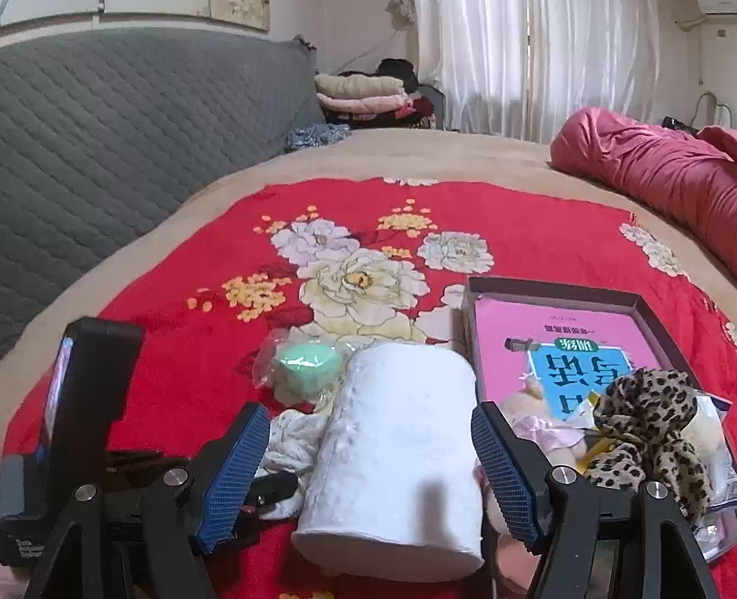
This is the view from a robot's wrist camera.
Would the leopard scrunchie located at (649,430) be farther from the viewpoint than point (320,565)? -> No.
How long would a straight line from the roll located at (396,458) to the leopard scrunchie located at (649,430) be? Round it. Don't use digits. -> Five inches.
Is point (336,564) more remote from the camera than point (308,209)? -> No.
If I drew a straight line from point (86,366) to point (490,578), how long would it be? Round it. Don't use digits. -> Eight inches.
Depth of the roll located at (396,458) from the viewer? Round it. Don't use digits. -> Six inches.
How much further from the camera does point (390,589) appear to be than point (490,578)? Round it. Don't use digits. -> One inch.
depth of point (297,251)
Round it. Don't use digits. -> Nineteen inches.
